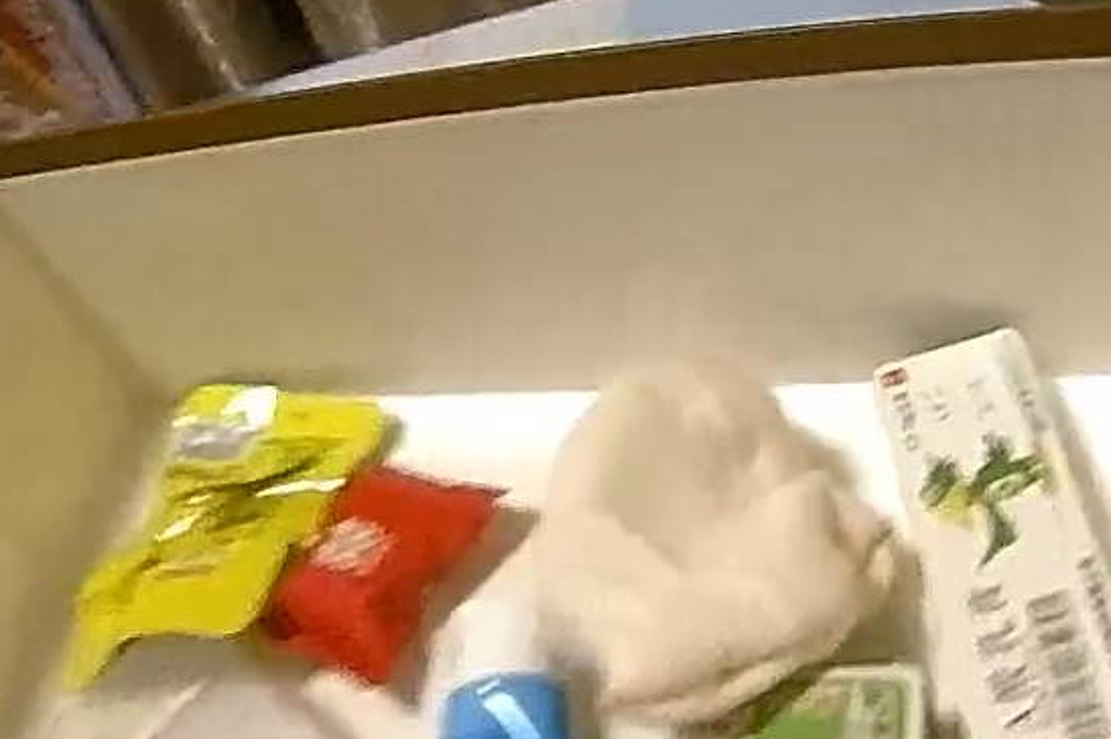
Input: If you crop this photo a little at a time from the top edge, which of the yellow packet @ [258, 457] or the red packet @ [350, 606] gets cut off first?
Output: the yellow packet
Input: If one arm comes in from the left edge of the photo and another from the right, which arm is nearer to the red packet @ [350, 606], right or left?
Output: left
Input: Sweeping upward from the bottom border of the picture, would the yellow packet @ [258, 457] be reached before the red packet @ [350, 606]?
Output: no
